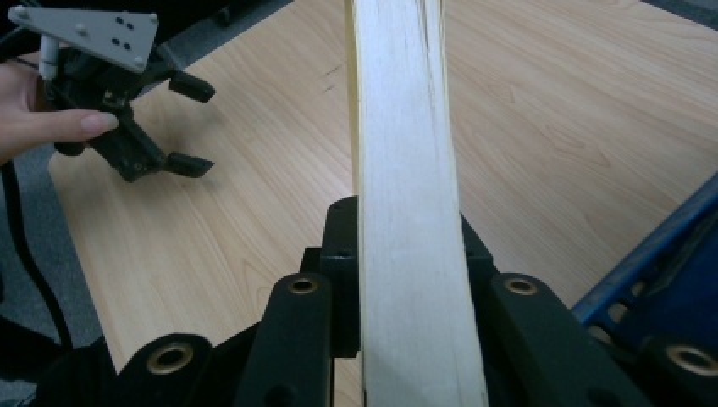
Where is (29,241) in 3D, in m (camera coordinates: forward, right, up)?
(1.158, -1.041, -0.122)

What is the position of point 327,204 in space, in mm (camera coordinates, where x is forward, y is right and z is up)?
(327, -27, -1)

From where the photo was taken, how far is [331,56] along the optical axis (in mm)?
418

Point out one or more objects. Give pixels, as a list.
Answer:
- book [403,153]

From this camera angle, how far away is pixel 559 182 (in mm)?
298

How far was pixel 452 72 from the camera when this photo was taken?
1.229 ft

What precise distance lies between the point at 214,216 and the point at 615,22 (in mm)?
439

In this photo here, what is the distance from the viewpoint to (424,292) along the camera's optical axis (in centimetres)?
6.8

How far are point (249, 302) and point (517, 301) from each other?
0.264 metres

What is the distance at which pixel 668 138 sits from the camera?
0.300m

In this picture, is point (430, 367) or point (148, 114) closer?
point (430, 367)

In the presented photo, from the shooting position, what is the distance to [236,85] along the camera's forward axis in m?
0.424

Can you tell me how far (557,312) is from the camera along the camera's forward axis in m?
0.064

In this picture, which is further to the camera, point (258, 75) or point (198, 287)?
point (258, 75)

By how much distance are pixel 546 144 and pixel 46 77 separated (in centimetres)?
38.9

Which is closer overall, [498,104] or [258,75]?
[498,104]

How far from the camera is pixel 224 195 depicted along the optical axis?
352mm

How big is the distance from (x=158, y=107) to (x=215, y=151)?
0.116m
